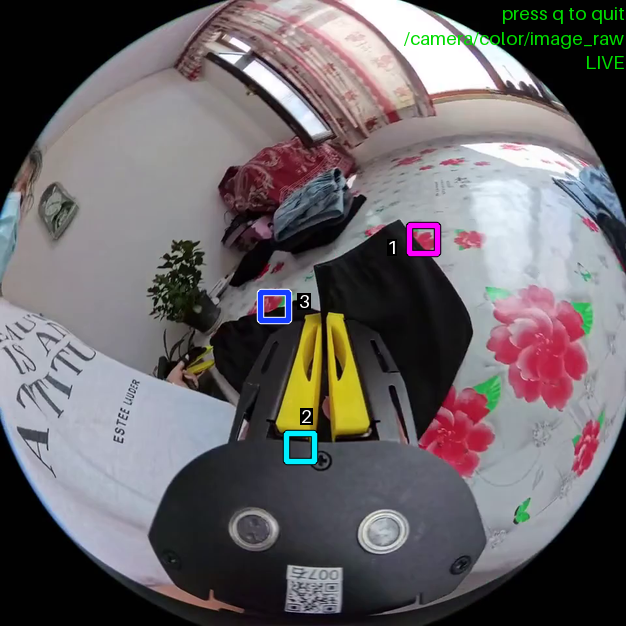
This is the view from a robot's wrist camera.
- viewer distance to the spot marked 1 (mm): 395
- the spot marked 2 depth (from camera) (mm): 47
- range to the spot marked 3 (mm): 619
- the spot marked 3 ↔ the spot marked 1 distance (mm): 501
